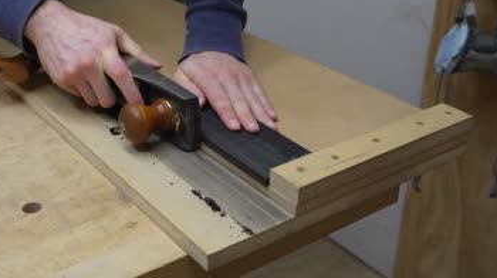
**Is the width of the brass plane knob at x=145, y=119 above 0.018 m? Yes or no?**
Yes.

